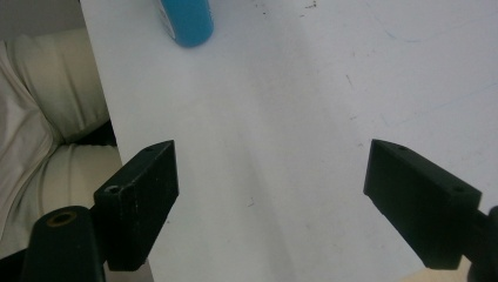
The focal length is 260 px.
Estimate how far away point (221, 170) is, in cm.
23.6
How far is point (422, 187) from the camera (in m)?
0.072
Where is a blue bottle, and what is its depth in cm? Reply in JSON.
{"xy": [186, 14], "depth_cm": 22.0}
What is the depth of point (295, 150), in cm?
24.1
